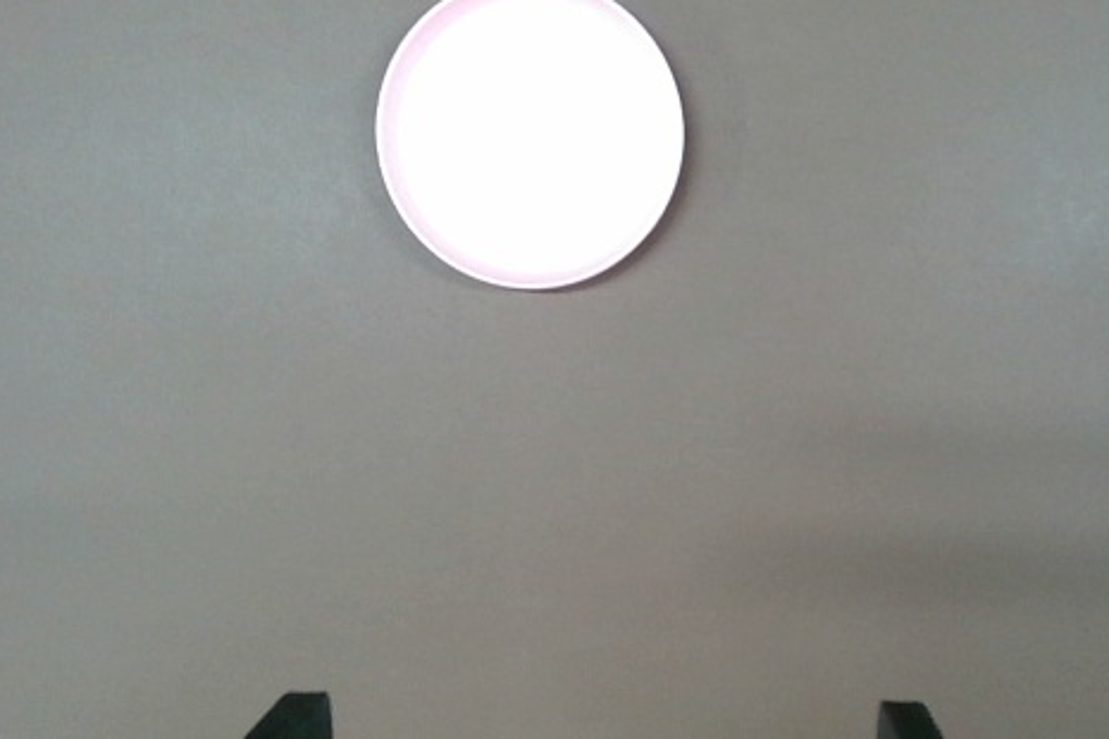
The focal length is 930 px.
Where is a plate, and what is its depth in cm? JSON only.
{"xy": [530, 108], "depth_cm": 60.8}
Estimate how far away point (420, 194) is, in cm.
60.9
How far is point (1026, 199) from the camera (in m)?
0.629
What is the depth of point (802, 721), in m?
0.666
